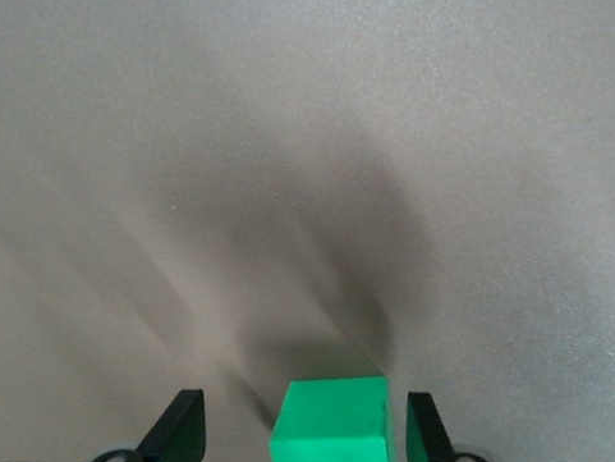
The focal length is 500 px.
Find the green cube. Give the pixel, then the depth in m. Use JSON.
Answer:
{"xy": [333, 452], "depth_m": 0.123}

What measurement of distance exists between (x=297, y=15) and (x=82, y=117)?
0.07 meters

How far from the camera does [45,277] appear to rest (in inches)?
6.57

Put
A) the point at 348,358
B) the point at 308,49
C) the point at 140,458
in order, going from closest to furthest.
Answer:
the point at 140,458
the point at 308,49
the point at 348,358

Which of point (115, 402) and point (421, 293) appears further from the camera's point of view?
point (115, 402)

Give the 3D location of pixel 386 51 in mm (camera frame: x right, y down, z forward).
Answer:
(21, -48, 133)

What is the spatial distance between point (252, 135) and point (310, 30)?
0.03m

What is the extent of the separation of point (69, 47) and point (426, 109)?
0.10 meters

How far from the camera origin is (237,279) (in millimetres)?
155

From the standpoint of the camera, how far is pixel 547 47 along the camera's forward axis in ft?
0.41

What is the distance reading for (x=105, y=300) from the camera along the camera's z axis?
164mm

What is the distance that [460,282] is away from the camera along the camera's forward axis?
143 millimetres

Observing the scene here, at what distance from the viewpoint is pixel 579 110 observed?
0.13 meters

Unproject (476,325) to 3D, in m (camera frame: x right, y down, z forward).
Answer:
(0.051, 0.029, 0.145)

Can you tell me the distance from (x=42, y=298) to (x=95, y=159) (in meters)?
0.05

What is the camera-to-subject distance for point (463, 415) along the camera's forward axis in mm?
153

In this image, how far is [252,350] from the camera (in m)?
0.16

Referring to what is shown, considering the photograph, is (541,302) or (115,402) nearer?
(541,302)
